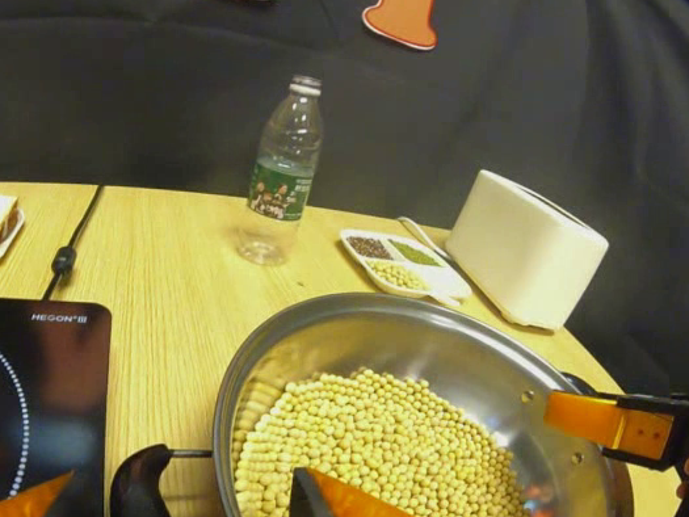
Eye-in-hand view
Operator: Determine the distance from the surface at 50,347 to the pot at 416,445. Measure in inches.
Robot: 9.5 in
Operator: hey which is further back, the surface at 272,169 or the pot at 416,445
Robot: the surface at 272,169
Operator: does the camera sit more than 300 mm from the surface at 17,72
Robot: yes
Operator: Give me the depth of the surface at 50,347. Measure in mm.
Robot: 174 mm
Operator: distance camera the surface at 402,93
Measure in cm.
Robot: 61.8 cm
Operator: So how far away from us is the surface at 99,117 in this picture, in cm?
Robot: 47.7 cm
